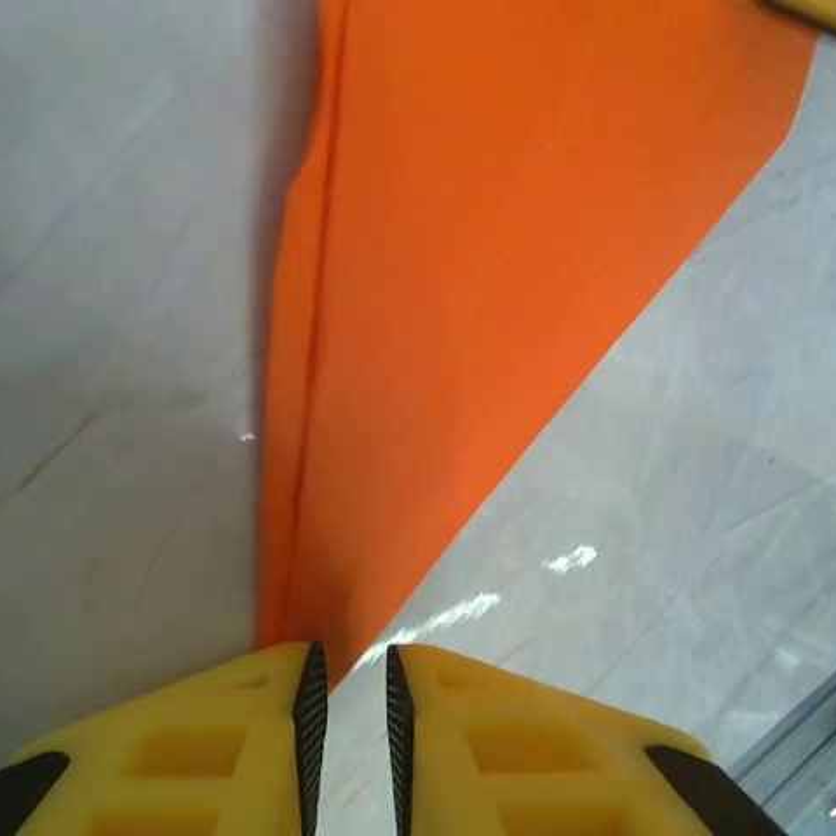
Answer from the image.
Which way is the orange paper sheet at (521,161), left or right of the gripper jaws?
(A) right
(B) left
Answer:
A
how far forward along the gripper's pointing direction is the orange paper sheet relative to the finger tips
(A) 23 cm
(B) 11 cm
(C) 3 cm
(D) 5 cm
Answer:
C
